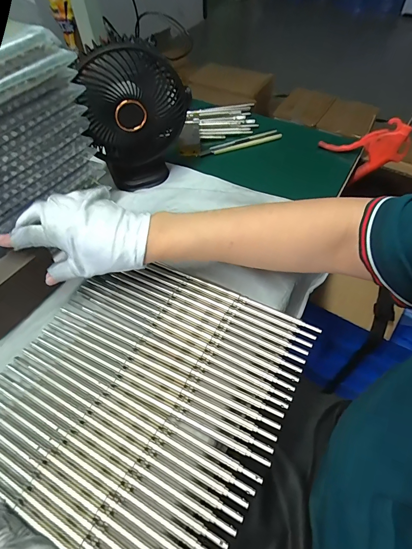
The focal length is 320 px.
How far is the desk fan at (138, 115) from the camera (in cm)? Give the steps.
Opposite edges: (132, 35), (131, 190)
Actual size ~ 21.8 cm
Size in pixels = sqrt((132 - 131)**2 + (190 - 35)**2) = 155 px
Distance from the camera = focal length * actual size / size in pixels = 320 * 21.8 / 155 = 45.0 cm
